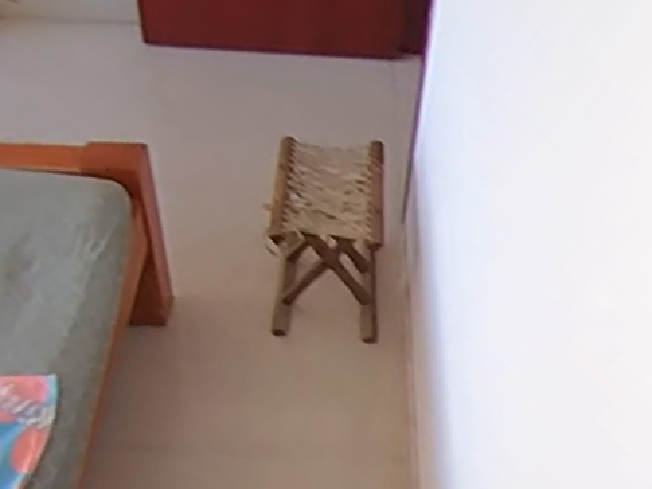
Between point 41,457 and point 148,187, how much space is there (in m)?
0.544

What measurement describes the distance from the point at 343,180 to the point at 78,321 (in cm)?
67.1

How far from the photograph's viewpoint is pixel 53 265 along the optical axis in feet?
4.024

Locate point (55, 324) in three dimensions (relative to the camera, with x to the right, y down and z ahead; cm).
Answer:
(-38.4, 11.4, 119.1)

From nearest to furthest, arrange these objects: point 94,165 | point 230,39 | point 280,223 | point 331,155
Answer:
point 94,165 → point 280,223 → point 331,155 → point 230,39

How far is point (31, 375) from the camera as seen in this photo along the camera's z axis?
112.5 centimetres

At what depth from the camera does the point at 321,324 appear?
182.9 centimetres

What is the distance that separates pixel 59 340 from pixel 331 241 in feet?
2.111

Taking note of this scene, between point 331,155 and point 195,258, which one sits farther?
point 195,258

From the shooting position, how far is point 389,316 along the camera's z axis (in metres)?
1.826

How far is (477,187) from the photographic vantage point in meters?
1.737

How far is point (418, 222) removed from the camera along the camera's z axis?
1.779 meters

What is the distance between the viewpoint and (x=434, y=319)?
1.784 meters

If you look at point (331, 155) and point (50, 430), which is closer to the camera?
point (50, 430)

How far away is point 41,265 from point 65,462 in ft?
0.975

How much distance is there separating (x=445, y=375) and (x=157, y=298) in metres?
0.629

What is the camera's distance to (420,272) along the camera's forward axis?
71.37 inches

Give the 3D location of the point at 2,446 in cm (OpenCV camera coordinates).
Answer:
(-40.6, 25.4, 105.0)

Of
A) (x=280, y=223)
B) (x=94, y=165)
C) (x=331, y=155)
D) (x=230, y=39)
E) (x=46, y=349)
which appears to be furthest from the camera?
(x=230, y=39)

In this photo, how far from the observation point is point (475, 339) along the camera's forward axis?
1.756m

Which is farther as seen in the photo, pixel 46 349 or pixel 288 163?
pixel 288 163

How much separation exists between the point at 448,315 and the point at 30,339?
903 mm

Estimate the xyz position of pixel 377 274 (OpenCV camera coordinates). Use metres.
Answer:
(0.113, 0.067, 1.857)
